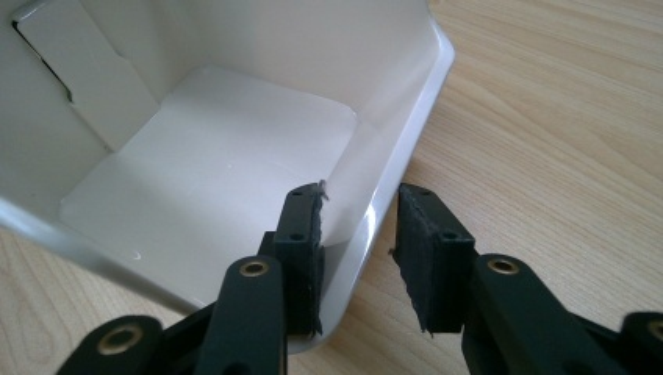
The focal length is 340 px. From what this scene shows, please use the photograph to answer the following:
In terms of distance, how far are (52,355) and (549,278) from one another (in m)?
0.207

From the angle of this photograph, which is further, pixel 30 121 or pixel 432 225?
pixel 30 121

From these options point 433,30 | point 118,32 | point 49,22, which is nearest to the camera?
point 433,30

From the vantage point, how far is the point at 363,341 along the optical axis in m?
0.131

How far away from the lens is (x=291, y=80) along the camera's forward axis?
19.9 cm

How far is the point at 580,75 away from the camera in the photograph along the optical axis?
197 mm

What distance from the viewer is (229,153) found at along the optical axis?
18.3 centimetres

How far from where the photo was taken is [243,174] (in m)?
0.176

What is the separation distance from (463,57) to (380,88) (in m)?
0.078

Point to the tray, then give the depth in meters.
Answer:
[211,157], 0.182 meters

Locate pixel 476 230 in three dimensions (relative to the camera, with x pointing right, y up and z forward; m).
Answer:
(0.065, -0.019, 0.152)

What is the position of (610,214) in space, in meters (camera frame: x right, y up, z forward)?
(0.125, -0.012, 0.151)

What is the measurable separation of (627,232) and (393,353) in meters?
0.115

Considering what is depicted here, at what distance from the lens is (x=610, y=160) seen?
16.5cm

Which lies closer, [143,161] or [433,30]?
[433,30]

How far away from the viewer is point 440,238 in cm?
7.0

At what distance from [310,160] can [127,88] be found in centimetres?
10.6

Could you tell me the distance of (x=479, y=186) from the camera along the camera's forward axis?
164 mm
